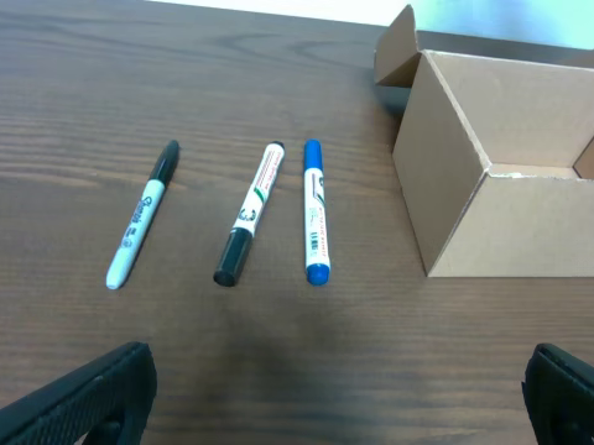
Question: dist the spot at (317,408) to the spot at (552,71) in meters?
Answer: 0.30 m

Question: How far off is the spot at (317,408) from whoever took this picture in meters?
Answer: 0.21 m

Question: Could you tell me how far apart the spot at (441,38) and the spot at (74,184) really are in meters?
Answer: 0.50 m

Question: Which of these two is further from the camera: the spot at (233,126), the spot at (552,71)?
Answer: The spot at (233,126)

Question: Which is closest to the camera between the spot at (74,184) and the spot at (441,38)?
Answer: The spot at (74,184)

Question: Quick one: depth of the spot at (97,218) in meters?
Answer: 0.29 m

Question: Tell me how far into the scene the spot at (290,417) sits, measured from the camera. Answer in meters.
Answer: 0.21 m

